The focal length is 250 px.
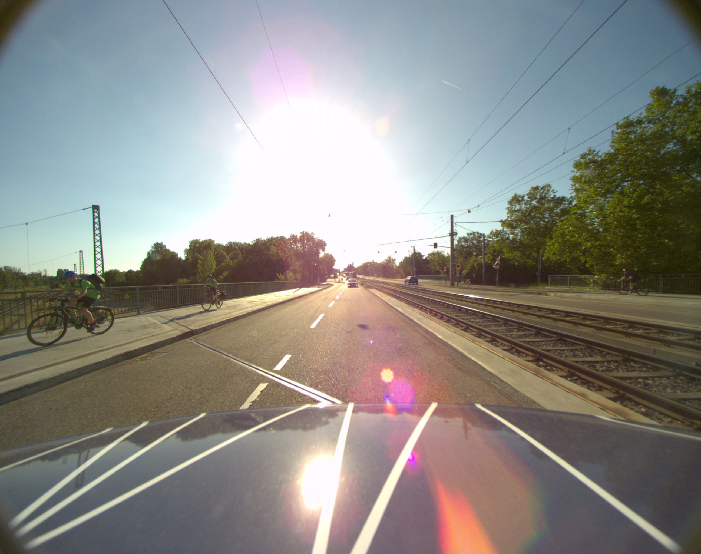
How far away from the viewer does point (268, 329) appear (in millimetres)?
8469

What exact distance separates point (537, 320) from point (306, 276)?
4278 centimetres

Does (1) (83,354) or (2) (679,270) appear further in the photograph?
(2) (679,270)

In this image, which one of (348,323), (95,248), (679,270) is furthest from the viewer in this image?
(95,248)

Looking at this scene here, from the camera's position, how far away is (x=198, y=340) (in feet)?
23.6

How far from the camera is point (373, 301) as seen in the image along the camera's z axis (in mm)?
18617

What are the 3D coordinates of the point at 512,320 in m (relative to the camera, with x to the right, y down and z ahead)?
(5.53, 1.40, 8.49)

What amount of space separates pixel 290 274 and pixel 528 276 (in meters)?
35.7

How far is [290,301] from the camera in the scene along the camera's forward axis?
18009 millimetres

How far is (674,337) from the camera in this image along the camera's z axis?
5.96 meters

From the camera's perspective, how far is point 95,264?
1886 cm

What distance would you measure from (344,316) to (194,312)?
7.39 metres

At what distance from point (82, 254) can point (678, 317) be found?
78525mm

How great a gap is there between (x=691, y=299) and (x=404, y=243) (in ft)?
95.4

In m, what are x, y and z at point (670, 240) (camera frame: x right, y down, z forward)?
(18.75, -2.32, 14.47)

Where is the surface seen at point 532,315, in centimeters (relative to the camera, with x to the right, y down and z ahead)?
(770, 151, 1047)

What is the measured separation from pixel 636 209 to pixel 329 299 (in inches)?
830

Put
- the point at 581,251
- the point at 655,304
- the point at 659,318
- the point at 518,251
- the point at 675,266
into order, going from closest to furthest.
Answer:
the point at 659,318
the point at 655,304
the point at 675,266
the point at 581,251
the point at 518,251

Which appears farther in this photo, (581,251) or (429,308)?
(581,251)

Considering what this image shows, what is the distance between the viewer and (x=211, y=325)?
336 inches

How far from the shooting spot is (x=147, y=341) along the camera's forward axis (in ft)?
21.1

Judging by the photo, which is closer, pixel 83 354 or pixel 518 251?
pixel 83 354

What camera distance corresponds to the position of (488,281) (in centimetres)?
4061
